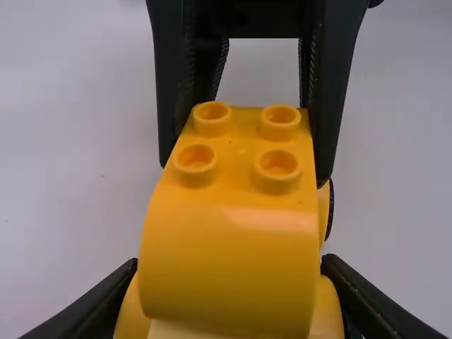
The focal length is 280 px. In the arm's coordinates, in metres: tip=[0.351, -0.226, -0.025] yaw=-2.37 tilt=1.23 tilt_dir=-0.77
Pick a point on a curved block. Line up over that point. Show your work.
Curved block: pixel (230, 265)
Where the gripper would land: (233, 272)
Offset right in the picture ≈ 0.003 m
Offset up in the picture ≈ -0.017 m (measured parallel to the ground, though from here the point appears above the landing spot)
Picture right, in the arm's axes = (cos(yaw), sin(yaw)) = (cos(-2.37), sin(-2.37)) = (-0.717, -0.697)
Picture up, in the arm's axes = (-sin(yaw), cos(yaw)) = (0.697, -0.717)
Move = offset right × picture right + offset up × picture up = 0.003 × (-0.717, -0.697) + (-0.017) × (0.697, -0.717) = (-0.014, 0.010) m
New position = tip + move = (0.351, -0.226) + (-0.014, 0.010) = (0.337, -0.216) m
Length of the move = √((-0.014)² + 0.010²) = 0.017 m
Lined up to begin with (within 0.02 m)? 0.017 < 0.02, so yes
